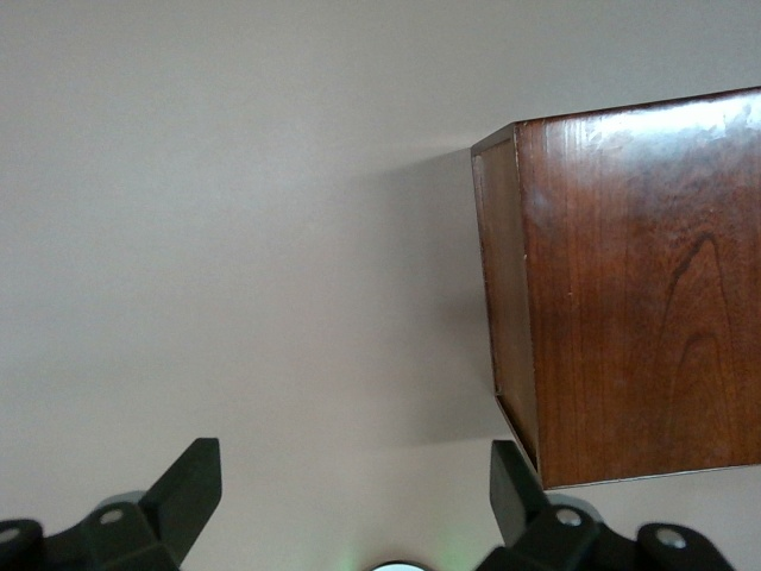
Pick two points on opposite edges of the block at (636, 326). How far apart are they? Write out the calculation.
Physical size: about 33.9 cm
Opposite edges: (614, 108), (651, 474)
Apparent size = sqrt((651 - 614)^2 + (474 - 108)^2) = 368 px
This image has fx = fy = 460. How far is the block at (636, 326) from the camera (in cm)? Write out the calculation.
Depth = focal length * physical size / apparent size = 460 * 33.9 / 368 = 42.4 cm
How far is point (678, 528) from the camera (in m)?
0.10
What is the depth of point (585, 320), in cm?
41.0
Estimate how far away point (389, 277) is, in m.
0.62
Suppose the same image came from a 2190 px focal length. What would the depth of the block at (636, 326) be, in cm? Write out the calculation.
Depth = focal length * physical size / apparent size = 2190 * 33.9 / 368 = 201.7 cm
